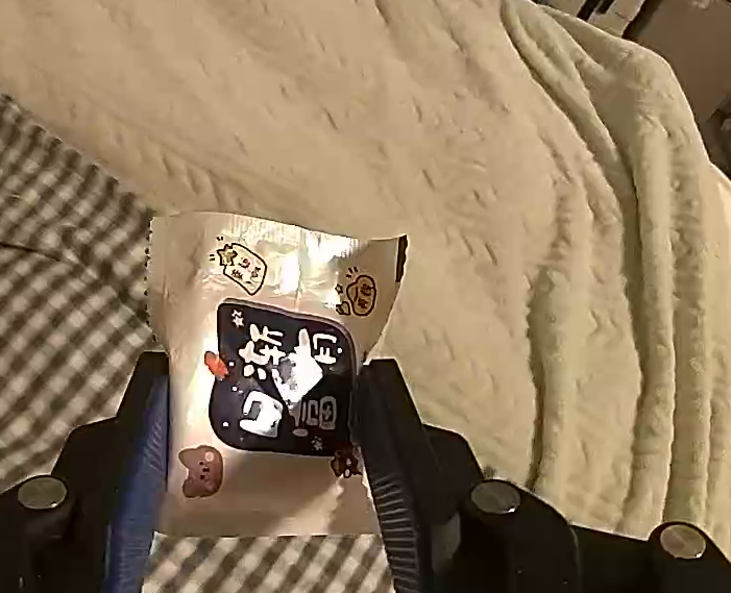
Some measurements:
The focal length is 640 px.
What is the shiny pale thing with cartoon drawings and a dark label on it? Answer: It looks like a small sealed packet, possibly a snack packet.
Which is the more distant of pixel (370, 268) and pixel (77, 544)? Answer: Pixel (370, 268).
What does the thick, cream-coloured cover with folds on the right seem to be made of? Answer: It seems to be made of soft, fluffy fabric.
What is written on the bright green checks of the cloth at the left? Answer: The checks aren't green; they're dark and white.
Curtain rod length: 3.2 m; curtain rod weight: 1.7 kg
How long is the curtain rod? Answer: 3.2 m
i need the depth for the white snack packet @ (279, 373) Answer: 11.4 cm.
